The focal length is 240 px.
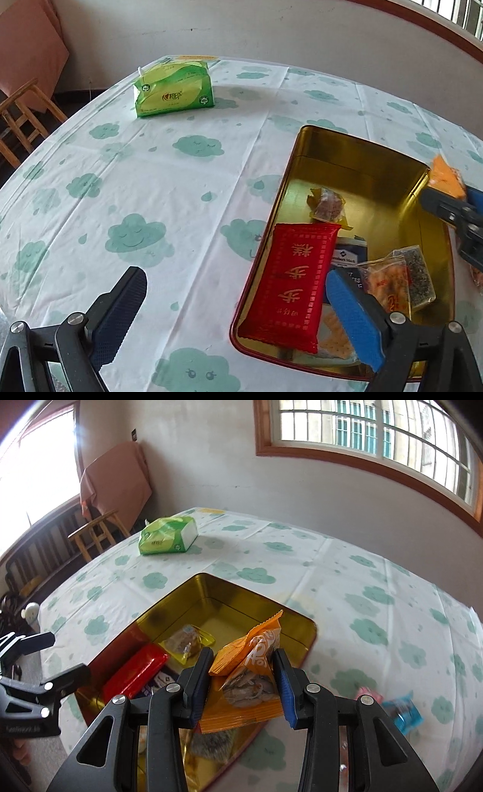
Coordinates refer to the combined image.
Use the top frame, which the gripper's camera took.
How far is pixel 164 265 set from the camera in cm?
20.3

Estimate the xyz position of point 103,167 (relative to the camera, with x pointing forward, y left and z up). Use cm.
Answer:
(28.9, 19.4, 4.1)

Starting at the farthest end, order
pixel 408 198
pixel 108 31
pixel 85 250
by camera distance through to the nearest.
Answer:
pixel 108 31 > pixel 408 198 > pixel 85 250

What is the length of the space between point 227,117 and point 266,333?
31.0 centimetres

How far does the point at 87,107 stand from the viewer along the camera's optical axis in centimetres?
42.1

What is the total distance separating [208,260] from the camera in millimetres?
207

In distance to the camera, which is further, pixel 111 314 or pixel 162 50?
pixel 162 50

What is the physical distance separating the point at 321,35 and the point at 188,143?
3.413 feet

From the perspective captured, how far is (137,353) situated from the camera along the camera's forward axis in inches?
5.83

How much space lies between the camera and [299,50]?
1007mm

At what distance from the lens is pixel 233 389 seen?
0.441ft

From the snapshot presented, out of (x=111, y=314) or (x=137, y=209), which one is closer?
(x=111, y=314)

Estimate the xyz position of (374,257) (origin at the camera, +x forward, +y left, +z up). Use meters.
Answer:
(0.205, -0.135, -0.061)

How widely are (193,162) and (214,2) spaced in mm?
1189

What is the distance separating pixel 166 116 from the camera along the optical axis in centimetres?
36.6

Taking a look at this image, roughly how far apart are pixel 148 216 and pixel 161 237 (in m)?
0.03

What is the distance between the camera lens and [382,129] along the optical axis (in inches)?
13.98
